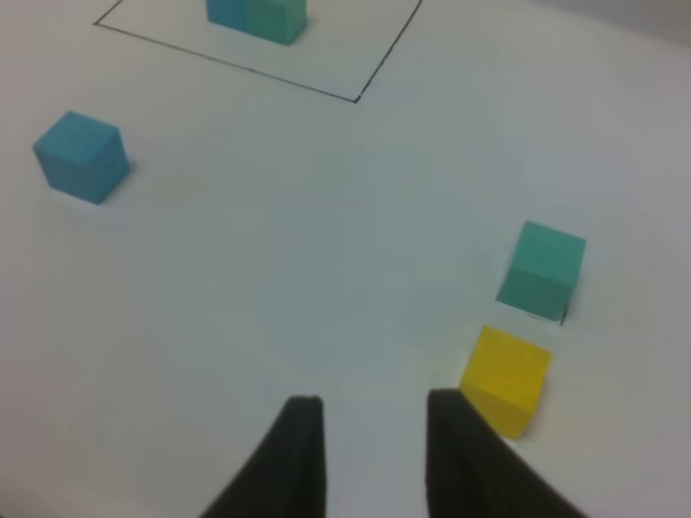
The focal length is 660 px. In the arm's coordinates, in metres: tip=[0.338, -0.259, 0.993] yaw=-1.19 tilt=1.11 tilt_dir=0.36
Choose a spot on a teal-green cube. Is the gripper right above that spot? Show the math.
Teal-green cube: at (545, 271)
Spot straight below the gripper: below the image
Offset right in the image ≈ 0.135 m
Offset up in the image ≈ 0.201 m
Image right, in the arm's axes = (cos(yaw), sin(yaw)) = (cos(-1.19), sin(-1.19)) = (0.372, -0.928)
Image up, in the arm's axes = (-sin(yaw), cos(yaw)) = (0.928, 0.372)
Move = offset right * image right + offset up * image up = 0.135 * (0.372, -0.928) + 0.201 * (0.928, 0.372) = (0.237, -0.051) m
New position = tip + move = (0.338, -0.259) + (0.237, -0.051) = (0.575, -0.310) m
Distance to move = sqrt(0.237^2 + (-0.051)^2) = 0.242 m
Lined up (within 0.02 m)? 0.242 >= 0.02, so no
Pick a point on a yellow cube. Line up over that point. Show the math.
Yellow cube: at (505, 378)
Spot straight below the gripper: below the image
Offset right in the image ≈ 0.099 m
Offset up in the image ≈ 0.128 m
Image right, in the arm's axes = (cos(yaw), sin(yaw)) = (cos(-1.19), sin(-1.19)) = (0.372, -0.928)
Image up, in the arm's axes = (-sin(yaw), cos(yaw)) = (0.928, 0.372)
Move = offset right * image right + offset up * image up = 0.099 * (0.372, -0.928) + 0.128 * (0.928, 0.372) = (0.156, -0.044) m
New position = tip + move = (0.338, -0.259) + (0.156, -0.044) = (0.494, -0.303) m
Distance to move = sqrt(0.156^2 + (-0.044)^2) = 0.162 m
Already lined up (within 0.02 m)? 0.162 >= 0.02, so no
